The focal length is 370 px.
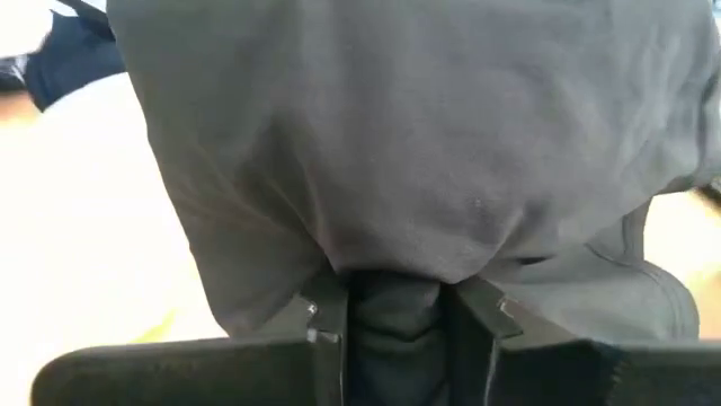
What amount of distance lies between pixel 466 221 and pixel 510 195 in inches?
0.47

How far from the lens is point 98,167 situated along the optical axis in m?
0.333

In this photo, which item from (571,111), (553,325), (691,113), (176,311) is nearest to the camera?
(553,325)

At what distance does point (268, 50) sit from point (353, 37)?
0.018 meters

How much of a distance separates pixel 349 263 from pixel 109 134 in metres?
0.367

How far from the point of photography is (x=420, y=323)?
0.080m

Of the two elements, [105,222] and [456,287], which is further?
[105,222]

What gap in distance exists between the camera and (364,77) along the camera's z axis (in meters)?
0.071

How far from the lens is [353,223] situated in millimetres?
75

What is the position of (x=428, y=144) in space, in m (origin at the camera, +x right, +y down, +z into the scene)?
(0.013, -0.012, 0.075)

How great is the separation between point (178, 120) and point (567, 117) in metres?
0.092

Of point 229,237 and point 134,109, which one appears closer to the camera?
point 229,237

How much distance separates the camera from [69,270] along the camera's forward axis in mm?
304

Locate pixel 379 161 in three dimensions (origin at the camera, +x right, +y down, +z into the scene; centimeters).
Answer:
(0.2, -0.8, 7.3)

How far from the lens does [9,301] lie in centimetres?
30.9

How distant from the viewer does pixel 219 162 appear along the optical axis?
0.274 feet

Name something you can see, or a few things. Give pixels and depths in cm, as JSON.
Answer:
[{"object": "dark grey garment", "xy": [393, 290], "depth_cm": 7.9}]

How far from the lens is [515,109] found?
0.081 metres
